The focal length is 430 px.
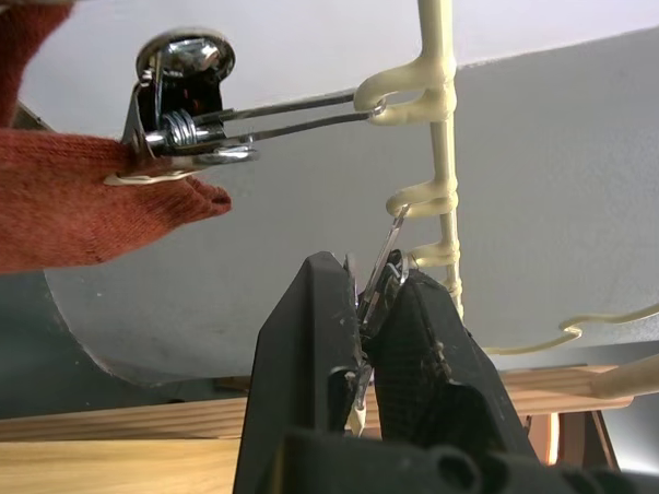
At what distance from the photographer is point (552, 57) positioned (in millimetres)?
714

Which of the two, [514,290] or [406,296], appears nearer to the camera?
[406,296]

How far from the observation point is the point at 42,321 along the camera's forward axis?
2.520 ft

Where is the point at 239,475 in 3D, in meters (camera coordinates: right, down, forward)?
(-0.013, 0.033, 0.061)

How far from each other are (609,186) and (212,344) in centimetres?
73.7

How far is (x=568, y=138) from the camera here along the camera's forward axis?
0.694 meters

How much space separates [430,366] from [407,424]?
0.034 feet

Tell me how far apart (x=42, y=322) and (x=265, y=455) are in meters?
0.878

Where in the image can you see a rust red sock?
(74, 200)

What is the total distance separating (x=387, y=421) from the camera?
7.5cm

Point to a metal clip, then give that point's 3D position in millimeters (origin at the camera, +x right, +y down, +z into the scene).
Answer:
[381, 273], at (11, 6, 94)

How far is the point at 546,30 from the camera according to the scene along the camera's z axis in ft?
2.283

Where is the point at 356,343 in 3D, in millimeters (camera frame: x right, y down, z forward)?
(4, 15, 68)

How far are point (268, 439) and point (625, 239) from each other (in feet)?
2.522

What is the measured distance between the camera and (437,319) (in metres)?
0.076

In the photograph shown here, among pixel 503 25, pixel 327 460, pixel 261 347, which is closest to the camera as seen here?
pixel 327 460

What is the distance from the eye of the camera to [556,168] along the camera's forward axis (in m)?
0.693

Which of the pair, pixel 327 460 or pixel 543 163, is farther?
pixel 543 163

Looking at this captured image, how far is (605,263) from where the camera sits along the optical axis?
0.670m
